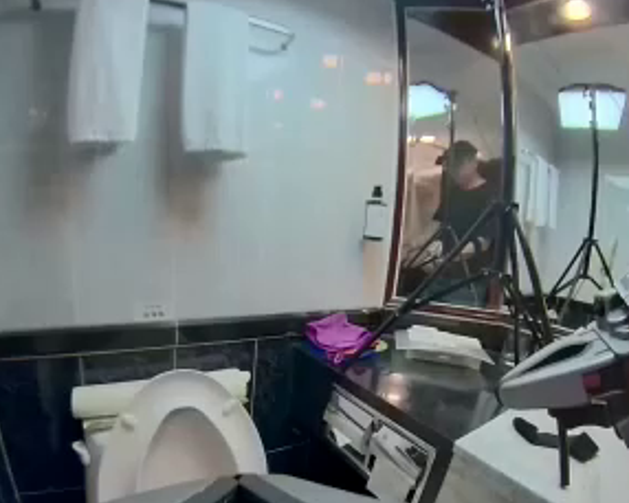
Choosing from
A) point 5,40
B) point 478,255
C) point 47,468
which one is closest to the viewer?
point 5,40

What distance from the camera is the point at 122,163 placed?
64.5cm

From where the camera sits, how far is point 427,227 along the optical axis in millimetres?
1206

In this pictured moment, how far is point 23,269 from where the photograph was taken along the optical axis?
530mm

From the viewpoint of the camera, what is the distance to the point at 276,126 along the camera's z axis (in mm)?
862

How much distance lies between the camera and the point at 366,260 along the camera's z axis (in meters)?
1.078

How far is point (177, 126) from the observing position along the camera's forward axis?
2.334 ft

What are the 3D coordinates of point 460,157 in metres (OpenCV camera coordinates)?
(0.558, -0.363, 1.277)

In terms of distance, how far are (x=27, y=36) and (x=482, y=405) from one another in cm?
126.9

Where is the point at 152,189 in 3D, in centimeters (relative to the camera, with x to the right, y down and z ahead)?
(-35.2, -14.8, 68.9)

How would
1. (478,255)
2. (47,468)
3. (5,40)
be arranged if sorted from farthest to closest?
(478,255) → (47,468) → (5,40)

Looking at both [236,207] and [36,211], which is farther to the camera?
[236,207]

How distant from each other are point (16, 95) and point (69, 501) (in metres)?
1.034

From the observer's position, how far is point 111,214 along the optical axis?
638 millimetres

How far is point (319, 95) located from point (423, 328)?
0.745 meters

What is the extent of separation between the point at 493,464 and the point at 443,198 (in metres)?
0.949

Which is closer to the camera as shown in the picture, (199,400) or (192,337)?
(199,400)

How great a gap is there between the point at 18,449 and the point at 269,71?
3.825ft

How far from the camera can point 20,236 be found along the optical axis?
52.6cm

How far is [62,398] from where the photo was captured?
57.9cm

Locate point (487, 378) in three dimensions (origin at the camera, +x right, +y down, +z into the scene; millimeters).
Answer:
(466, 315, 824)

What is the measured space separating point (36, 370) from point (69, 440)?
0.693 feet

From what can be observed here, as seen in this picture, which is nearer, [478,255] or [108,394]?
[108,394]
